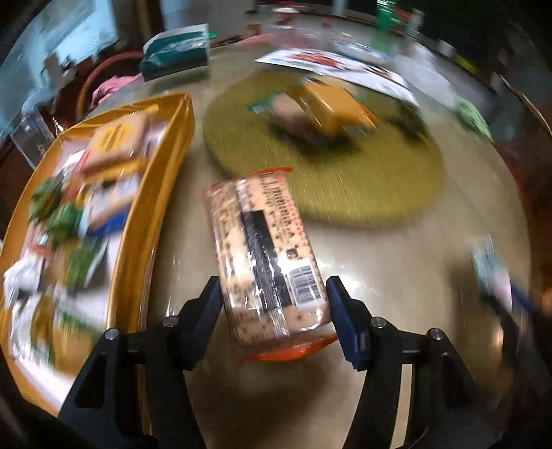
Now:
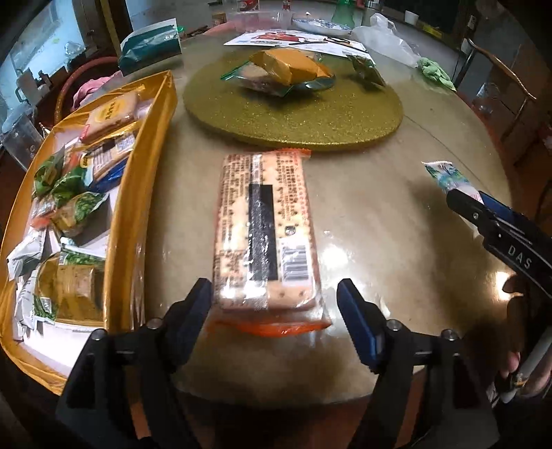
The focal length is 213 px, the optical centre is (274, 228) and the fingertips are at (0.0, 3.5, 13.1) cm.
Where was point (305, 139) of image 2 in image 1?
[337, 202]
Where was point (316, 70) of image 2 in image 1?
[358, 114]
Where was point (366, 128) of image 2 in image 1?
[406, 194]
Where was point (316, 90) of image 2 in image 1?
[355, 138]
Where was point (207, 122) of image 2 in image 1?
[227, 164]
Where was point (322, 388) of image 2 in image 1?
out of view
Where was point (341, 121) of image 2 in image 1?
[379, 181]
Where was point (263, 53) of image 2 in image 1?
[302, 88]
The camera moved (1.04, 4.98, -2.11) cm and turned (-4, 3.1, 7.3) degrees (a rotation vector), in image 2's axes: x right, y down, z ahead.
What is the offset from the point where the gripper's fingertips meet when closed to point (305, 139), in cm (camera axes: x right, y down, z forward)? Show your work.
In image 1: (337, 202)
Lens distortion: too large to triangulate
Estimated depth ≈ 18.8 cm
Right of the camera ≈ 3.0 cm
Down from the camera ≈ -8.4 cm
Offset = (right, down, depth) - fingertips = (3.0, -8.4, 18.8) - (0.0, 3.5, 13.1) = (3.0, -11.9, 5.7) cm
Between the fingers? no
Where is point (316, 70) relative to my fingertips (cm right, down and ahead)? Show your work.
In image 1: (358, 114)
Lens distortion: too large to triangulate
Estimated depth ≈ 18.5 cm
Right of the camera ≈ 4.7 cm
Down from the camera ≈ -17.5 cm
Offset = (right, down, depth) - fingertips = (4.7, -17.5, 18.5) - (0.0, 3.5, 13.1) = (4.7, -21.0, 5.4) cm
Between the fingers? no
